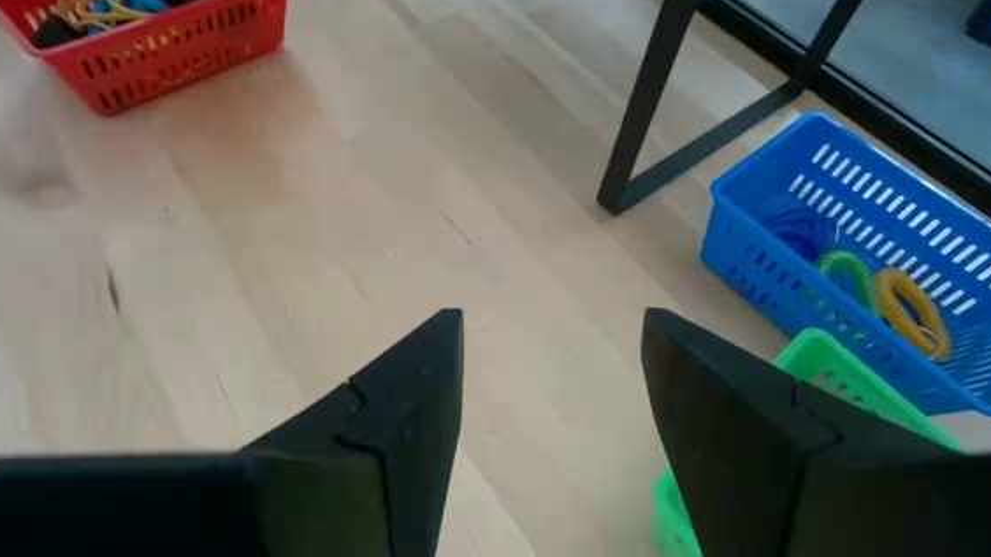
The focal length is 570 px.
How far should I advance the hand so its fingertips are level with the blue basket at pixel (x=877, y=267)? Use centimeters. No need to be exact.
Answer:
about 22 centimetres
